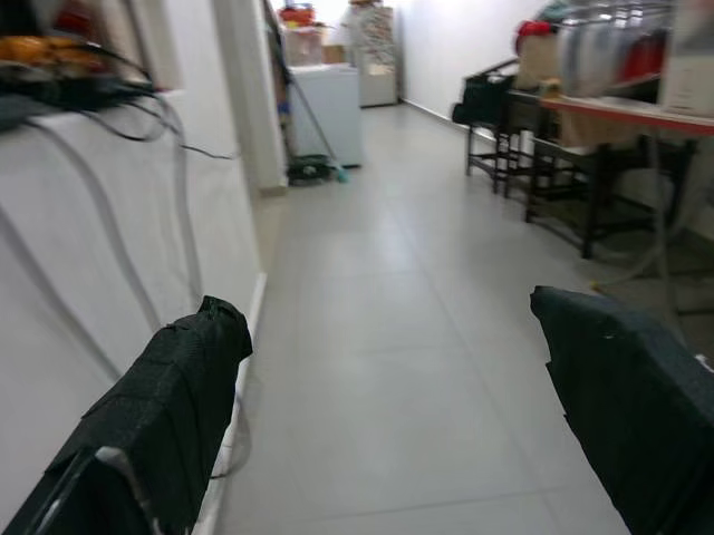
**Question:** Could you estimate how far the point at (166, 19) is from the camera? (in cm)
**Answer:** From where the picture was taken, the point at (166, 19) is about 92.1 cm away.

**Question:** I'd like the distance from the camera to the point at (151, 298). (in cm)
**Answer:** From the viewpoint of this photo, the point at (151, 298) is 71.7 cm away.

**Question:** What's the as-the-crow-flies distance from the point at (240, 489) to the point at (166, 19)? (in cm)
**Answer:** The estimated distance from the point at (166, 19) to the point at (240, 489) is 99.5 cm.

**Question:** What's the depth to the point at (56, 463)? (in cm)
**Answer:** The depth of the point at (56, 463) is 6.0 cm.

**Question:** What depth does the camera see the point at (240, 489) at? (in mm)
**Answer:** In camera coordinates, the point at (240, 489) has a depth of 1001 mm.

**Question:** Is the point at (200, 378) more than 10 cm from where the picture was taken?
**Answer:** No

